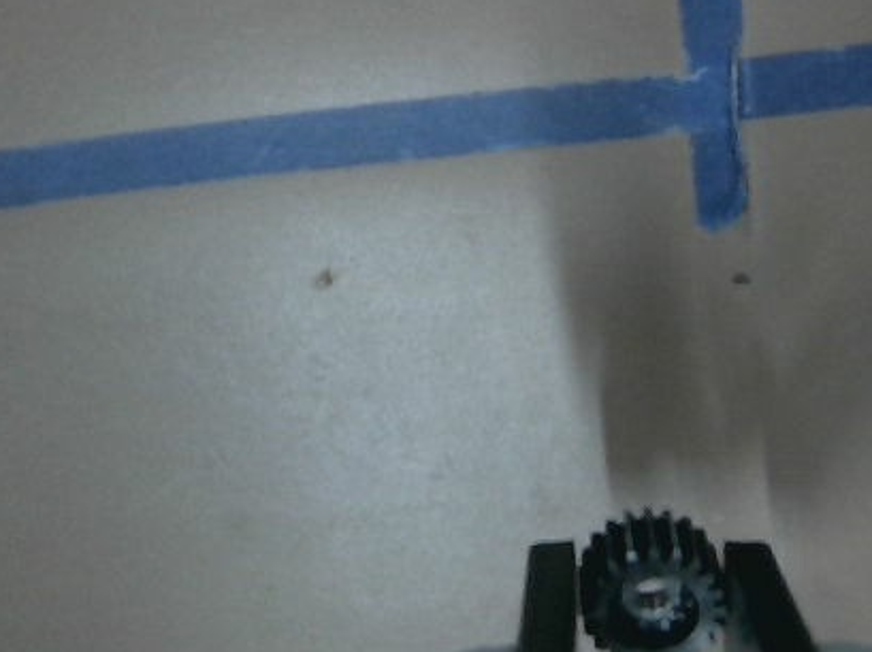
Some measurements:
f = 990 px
[request] How far are the pincers' tips from the bearing gear?
[reply] 15 mm
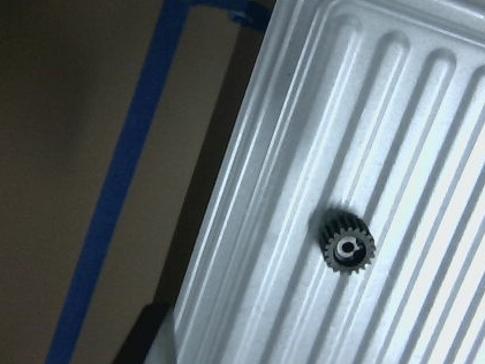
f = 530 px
[request] How far are the pincers' tips from the small dark bearing gear?
[reply] 57 mm
